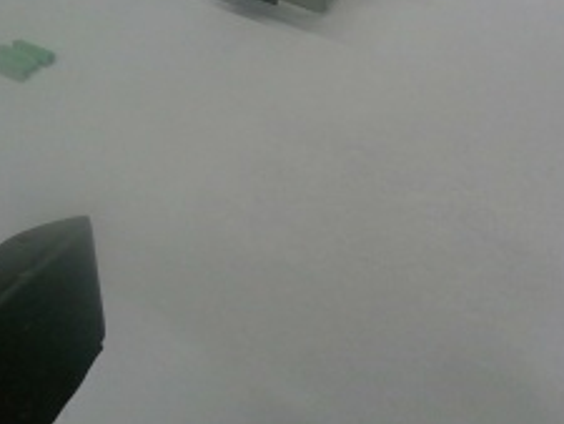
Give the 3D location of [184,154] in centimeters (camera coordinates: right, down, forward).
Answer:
(-4.3, -2.6, 24.7)

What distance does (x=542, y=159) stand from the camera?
0.23 meters

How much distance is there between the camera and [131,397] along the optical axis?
0.19 m

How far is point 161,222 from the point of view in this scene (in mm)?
230

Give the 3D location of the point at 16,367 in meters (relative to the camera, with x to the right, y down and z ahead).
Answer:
(-0.032, 0.019, 0.067)

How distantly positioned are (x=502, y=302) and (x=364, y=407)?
6.5 centimetres

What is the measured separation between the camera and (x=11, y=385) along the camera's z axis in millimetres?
66

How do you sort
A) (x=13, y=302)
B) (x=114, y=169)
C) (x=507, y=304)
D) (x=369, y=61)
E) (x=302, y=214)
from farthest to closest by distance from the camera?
(x=369, y=61) > (x=114, y=169) > (x=302, y=214) > (x=507, y=304) > (x=13, y=302)

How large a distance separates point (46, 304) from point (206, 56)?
0.738 feet

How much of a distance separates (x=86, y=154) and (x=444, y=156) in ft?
0.53

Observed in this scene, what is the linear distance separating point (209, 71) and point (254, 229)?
0.310 feet

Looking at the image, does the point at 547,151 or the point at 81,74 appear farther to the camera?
the point at 81,74

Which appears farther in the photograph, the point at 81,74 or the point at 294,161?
the point at 81,74

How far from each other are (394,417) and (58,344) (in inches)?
5.35

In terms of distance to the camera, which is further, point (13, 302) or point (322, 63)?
point (322, 63)

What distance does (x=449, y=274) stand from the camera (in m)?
0.21

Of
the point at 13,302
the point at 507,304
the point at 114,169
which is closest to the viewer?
the point at 13,302

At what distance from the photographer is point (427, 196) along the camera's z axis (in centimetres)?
22.5

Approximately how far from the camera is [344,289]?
207 millimetres

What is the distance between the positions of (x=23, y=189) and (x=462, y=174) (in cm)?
19.0

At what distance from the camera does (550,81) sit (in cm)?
25.4

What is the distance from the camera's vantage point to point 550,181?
22.5cm

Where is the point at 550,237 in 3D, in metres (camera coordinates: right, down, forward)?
(0.107, 0.010, 0.211)
